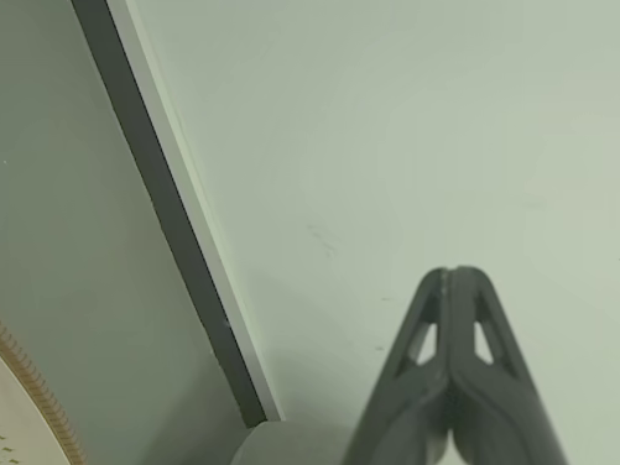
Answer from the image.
Estimate the camera's range to point column 521, row 73.
a) 123.9 centimeters
b) 59.3 centimeters
b
Would you say point column 431, row 240 lies more than 30 centimeters from where the camera is?
a) No
b) Yes
b
Please compute the straight-line distance between point column 162, row 376 and point column 458, row 177.
a) 23.2 centimeters
b) 11.8 centimeters
c) 45.3 centimeters
d) 6.1 centimeters
c
